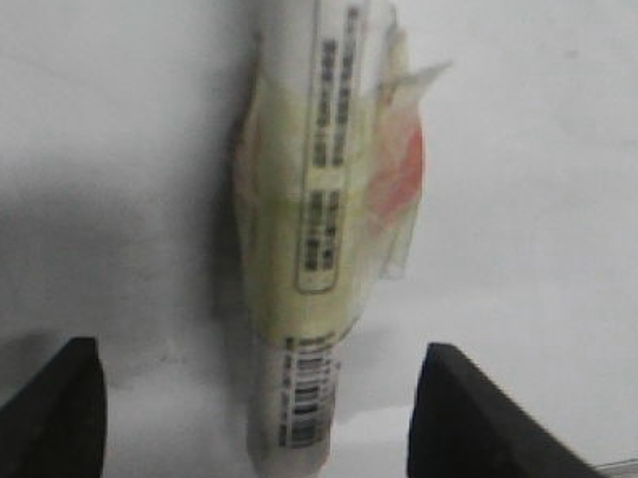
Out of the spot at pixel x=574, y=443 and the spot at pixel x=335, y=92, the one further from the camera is the spot at pixel x=574, y=443.
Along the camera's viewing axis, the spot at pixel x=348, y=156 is ten centimetres out.
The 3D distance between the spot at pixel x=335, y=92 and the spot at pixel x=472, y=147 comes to five centimetres.
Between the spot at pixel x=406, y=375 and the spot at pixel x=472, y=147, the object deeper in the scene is the spot at pixel x=406, y=375.
